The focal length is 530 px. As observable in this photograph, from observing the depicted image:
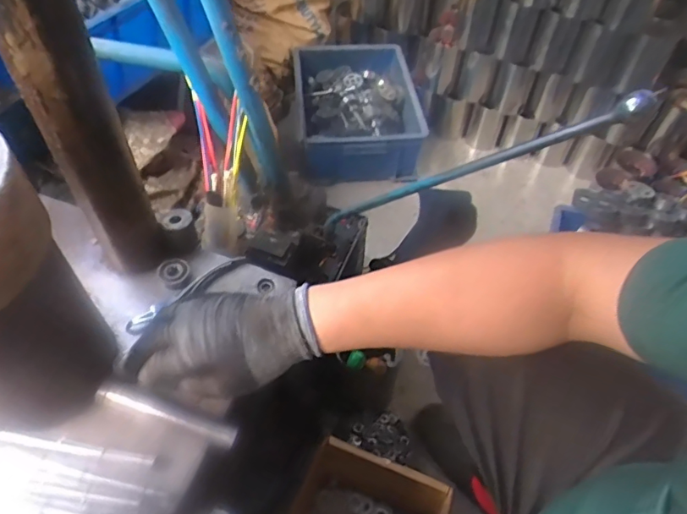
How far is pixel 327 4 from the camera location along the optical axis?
1.416 metres

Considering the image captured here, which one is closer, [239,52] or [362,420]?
[239,52]

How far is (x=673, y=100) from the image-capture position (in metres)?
1.129

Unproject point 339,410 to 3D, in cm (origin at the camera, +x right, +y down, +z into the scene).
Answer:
(-0.6, 25.5, 87.3)

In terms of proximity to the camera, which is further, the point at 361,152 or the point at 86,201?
the point at 361,152

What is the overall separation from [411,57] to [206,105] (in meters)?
0.894

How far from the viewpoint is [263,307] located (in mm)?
475

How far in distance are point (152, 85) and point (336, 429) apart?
0.651 metres

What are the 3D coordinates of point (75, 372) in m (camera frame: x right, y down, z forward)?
(-0.242, 0.104, 0.475)

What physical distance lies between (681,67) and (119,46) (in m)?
1.147

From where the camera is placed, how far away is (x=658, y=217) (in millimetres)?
912

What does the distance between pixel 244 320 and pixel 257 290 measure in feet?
0.420

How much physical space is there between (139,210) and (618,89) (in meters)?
1.099

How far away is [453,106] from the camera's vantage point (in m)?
1.308

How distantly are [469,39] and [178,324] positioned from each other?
3.227 feet

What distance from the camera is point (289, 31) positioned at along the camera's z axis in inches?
52.62

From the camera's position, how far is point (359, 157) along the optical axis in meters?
1.214

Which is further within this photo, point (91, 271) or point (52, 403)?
point (91, 271)

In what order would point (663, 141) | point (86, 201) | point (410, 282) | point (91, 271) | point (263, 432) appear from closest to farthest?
point (410, 282), point (86, 201), point (91, 271), point (263, 432), point (663, 141)

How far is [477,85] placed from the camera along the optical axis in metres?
1.242

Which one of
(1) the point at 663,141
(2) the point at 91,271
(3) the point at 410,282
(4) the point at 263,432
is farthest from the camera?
(1) the point at 663,141

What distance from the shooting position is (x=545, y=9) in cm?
107.0

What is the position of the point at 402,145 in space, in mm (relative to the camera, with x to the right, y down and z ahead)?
(134, -254, 1203)
